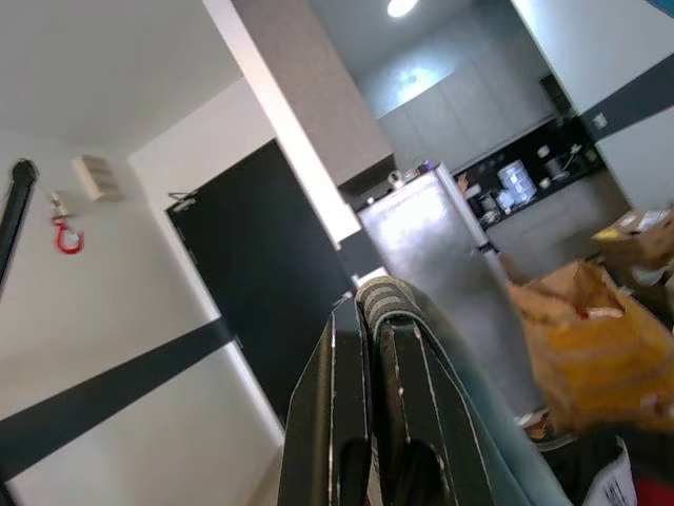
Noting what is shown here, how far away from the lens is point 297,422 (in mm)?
70

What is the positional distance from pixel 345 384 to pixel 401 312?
2.4 centimetres

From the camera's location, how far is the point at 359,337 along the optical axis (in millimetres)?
83

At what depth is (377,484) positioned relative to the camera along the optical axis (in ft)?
0.22

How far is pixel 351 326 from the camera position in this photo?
86 millimetres

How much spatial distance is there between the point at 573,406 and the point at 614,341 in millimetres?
109

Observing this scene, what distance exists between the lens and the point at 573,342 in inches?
21.36

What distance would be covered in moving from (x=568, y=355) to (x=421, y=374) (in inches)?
22.02

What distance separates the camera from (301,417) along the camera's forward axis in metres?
0.07

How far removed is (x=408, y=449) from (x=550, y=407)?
25.63 inches

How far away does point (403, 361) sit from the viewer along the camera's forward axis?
3.01 inches

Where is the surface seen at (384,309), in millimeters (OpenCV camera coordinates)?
(9, 12, 92)

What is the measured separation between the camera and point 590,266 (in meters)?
0.68

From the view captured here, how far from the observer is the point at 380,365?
80 mm

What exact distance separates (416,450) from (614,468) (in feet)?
1.38

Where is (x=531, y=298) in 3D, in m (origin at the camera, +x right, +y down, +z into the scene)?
(0.311, 0.075, 0.698)

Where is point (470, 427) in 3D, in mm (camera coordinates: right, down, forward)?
(21, 28, 68)
